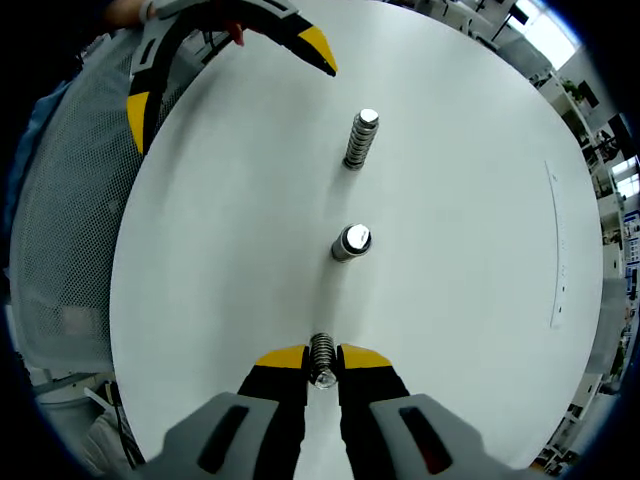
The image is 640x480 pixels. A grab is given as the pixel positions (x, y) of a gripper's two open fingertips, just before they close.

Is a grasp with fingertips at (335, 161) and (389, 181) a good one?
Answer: No

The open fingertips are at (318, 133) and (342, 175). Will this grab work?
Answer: No

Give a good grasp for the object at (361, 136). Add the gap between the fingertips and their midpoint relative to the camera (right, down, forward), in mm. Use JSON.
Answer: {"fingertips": [[333, 134], [384, 152]], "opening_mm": 38, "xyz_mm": [25, -74, 136]}

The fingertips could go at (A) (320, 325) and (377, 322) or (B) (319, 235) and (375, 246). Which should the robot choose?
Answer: B

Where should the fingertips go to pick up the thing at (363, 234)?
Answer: [[326, 222], [365, 272]]

